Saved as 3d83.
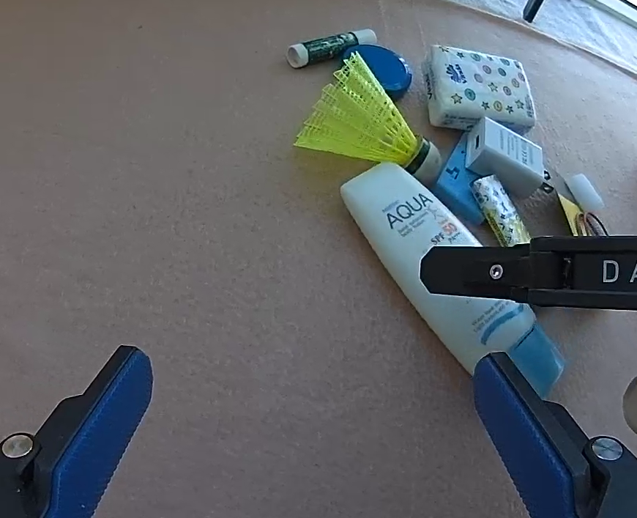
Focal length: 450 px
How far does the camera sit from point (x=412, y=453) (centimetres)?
About 18.8 centimetres
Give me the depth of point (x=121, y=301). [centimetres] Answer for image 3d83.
About 19.0 centimetres
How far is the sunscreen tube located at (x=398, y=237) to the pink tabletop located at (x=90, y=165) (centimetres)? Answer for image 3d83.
About 16.7 centimetres
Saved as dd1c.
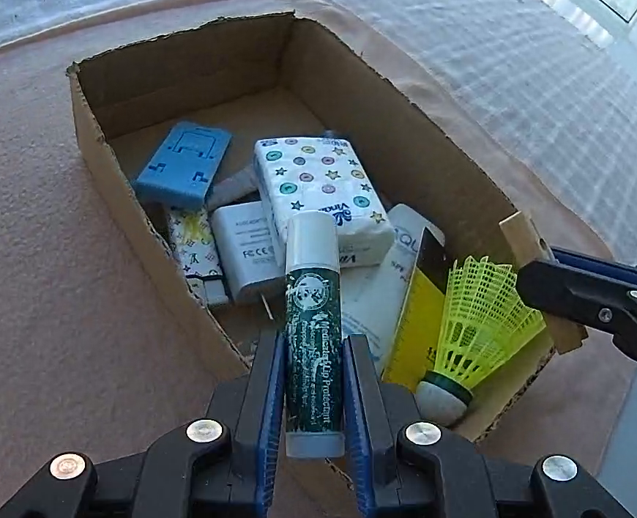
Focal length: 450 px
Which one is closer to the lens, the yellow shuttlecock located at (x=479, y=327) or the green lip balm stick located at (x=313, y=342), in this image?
The green lip balm stick
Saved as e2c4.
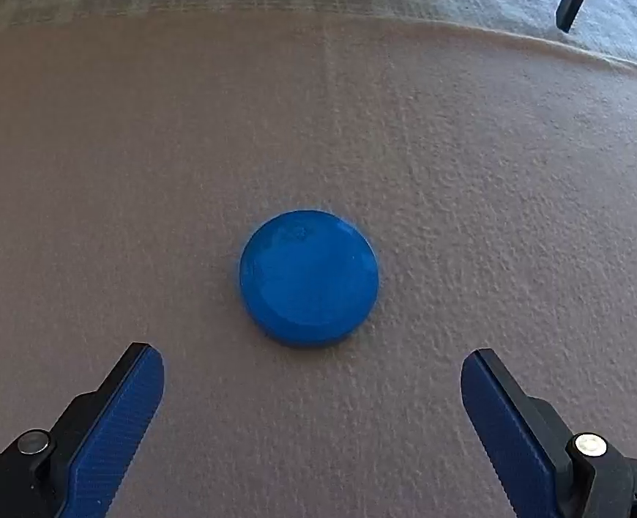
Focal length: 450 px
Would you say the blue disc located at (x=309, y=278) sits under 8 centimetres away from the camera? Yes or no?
No
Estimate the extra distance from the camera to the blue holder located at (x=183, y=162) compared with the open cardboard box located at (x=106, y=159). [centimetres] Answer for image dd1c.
About 5.1 centimetres
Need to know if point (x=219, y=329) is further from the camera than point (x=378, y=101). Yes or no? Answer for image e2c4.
No
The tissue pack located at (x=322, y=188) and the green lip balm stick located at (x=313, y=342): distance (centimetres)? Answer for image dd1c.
About 11.0 centimetres
